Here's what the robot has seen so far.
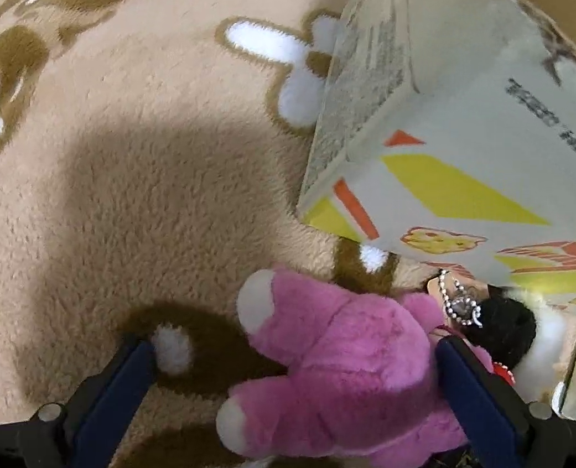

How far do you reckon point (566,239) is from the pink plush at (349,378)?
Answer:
About 8.5 cm.
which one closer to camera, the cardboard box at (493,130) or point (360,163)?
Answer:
The nearer one is the cardboard box at (493,130).
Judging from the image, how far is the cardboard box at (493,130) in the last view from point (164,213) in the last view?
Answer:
Around 11.1 cm.
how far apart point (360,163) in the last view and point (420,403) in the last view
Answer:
I'd say 7.3 cm.
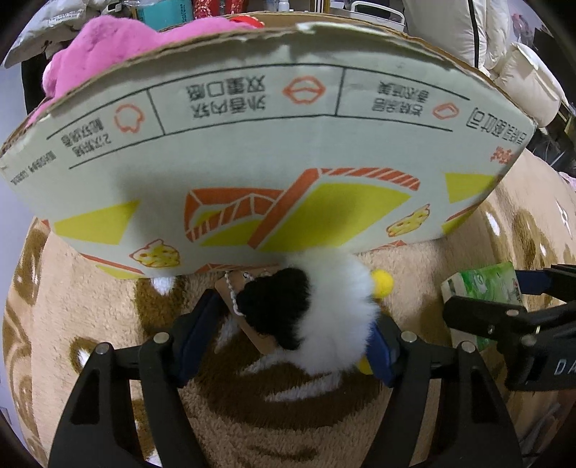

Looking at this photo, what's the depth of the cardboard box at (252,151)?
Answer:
The depth is 5.2 cm.
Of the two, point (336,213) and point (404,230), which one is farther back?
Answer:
That's point (404,230).
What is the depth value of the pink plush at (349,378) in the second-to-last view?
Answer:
The camera is 8.8 cm from the pink plush at (349,378) in the second-to-last view.
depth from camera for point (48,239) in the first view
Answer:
Depth: 11.1 cm.
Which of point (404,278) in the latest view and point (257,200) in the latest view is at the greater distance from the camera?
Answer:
The farther one is point (404,278) in the latest view.
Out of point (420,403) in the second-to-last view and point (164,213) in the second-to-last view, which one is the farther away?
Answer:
Point (164,213) in the second-to-last view is the more distant one.
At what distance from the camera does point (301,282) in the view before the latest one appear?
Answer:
About 10.4 cm from the camera.
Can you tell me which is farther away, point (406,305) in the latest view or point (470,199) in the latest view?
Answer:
Point (406,305) in the latest view is the more distant one.
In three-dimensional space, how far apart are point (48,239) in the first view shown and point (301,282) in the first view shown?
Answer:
Best guess: 10.1 cm.
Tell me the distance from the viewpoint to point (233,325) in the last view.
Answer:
About 11.2 cm from the camera.
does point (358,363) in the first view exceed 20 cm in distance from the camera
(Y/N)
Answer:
N.
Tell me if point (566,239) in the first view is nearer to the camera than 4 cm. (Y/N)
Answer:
N.
